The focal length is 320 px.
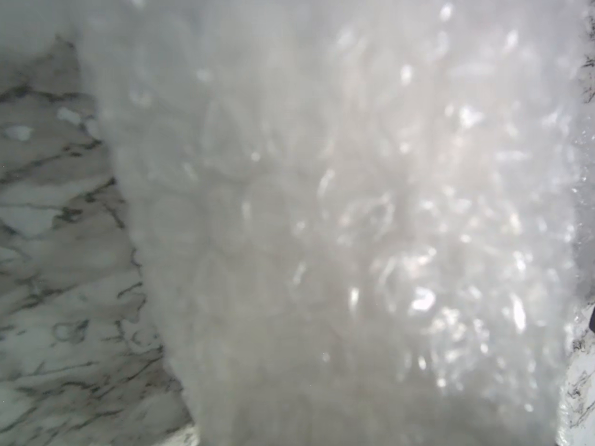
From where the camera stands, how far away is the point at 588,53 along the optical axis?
142mm

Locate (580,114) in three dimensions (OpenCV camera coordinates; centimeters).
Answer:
(14.8, -5.5, 14.6)

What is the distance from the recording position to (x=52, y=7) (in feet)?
0.283

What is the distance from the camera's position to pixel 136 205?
9.3cm

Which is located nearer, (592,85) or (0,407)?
(0,407)

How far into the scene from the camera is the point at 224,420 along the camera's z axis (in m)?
0.081

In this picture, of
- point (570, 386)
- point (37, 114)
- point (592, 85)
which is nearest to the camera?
point (37, 114)

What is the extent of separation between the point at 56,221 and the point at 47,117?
0.072 ft

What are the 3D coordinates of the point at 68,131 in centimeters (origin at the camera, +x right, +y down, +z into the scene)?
(-5.1, -1.9, 8.9)

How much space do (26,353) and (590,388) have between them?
306 millimetres

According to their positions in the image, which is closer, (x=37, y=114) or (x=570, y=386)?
(x=37, y=114)

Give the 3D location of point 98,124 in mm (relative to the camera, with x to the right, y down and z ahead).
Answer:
(-46, -22, 91)

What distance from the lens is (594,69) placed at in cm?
14.5

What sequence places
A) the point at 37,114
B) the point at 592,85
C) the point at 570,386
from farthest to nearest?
the point at 570,386 > the point at 592,85 > the point at 37,114

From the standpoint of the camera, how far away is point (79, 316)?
94mm

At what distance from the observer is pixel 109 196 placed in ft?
0.304

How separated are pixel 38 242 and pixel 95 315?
0.067 feet

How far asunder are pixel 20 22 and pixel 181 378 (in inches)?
3.41

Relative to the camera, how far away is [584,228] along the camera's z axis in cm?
16.0

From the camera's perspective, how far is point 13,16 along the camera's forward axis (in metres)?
0.085

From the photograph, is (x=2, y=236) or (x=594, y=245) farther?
(x=594, y=245)

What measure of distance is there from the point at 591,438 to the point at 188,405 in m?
0.304
